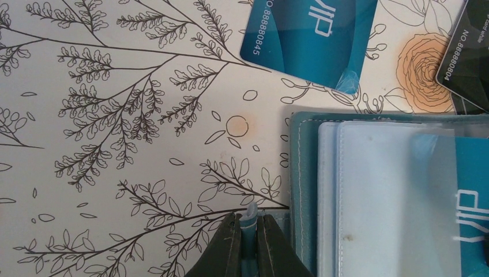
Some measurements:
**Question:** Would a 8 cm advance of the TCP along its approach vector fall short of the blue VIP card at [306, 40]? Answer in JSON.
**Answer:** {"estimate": false}

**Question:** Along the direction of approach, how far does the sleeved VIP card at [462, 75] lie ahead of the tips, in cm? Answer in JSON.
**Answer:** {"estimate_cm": 4.7}

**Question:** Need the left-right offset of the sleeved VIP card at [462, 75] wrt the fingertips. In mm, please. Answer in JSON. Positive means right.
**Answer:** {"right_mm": 100}

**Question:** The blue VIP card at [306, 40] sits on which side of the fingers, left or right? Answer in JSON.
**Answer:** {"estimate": "right"}

